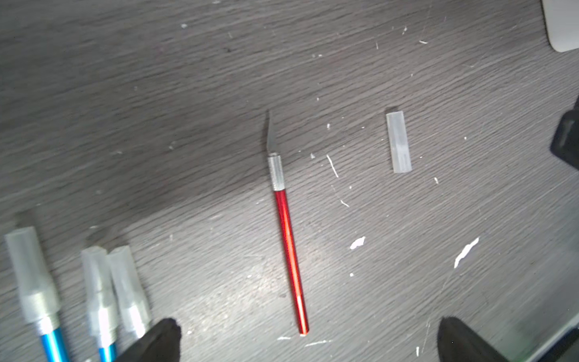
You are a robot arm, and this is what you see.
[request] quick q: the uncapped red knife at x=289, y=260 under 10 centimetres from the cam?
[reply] no
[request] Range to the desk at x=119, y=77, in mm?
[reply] 138
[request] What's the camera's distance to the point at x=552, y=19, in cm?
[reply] 22.3
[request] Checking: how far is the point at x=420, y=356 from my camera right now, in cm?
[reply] 22.3
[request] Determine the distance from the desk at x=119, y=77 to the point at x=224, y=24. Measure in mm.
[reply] 59
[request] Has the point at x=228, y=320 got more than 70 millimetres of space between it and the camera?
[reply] yes
